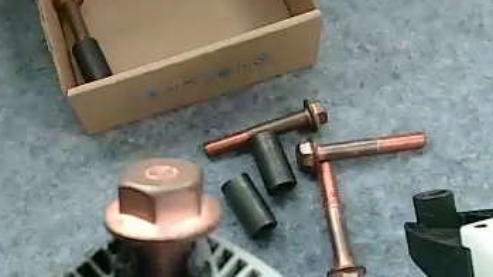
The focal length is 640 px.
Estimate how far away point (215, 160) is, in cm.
38.5
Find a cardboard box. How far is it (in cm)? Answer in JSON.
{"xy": [199, 7], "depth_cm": 43.2}
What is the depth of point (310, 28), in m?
0.367
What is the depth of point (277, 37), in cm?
36.4
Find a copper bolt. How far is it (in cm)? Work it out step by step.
Pixel: (312, 116)
Endpoints: (205, 143), (325, 111)
Apparent span = sqrt((325 - 205)^2 + (143 - 111)^2) = 124 px
Real span: about 7.3 cm
Distance from the camera = focal length * real span / apparent span = 640 * 7.3 / 124 = 37.7 cm
